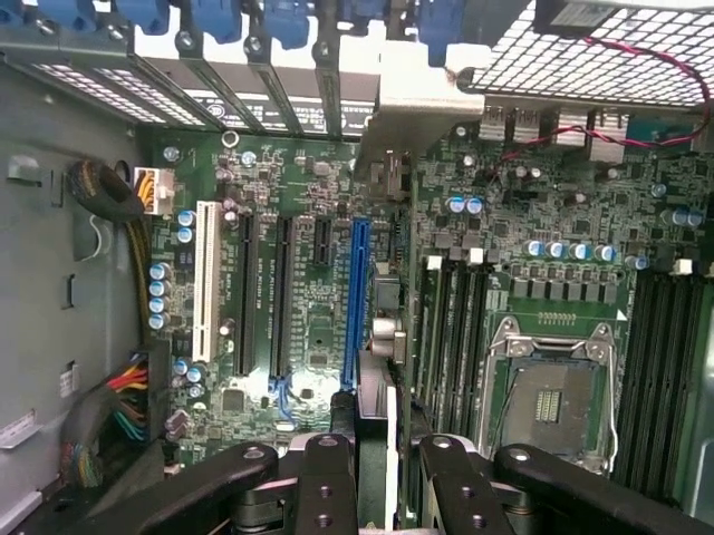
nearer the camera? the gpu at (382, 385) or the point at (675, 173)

gpu at (382, 385)

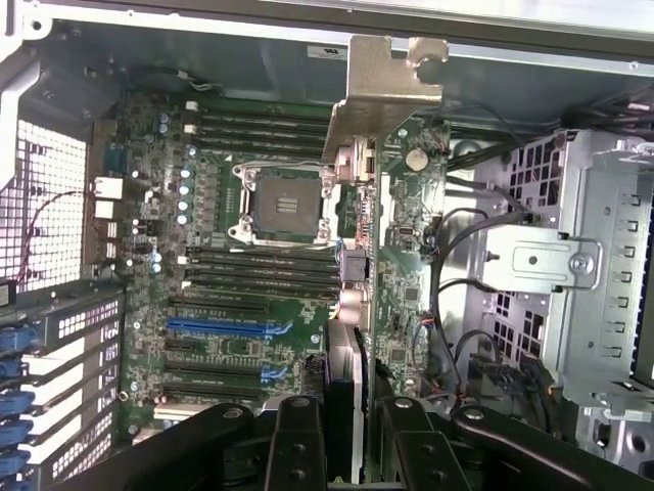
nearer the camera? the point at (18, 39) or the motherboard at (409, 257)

point at (18, 39)

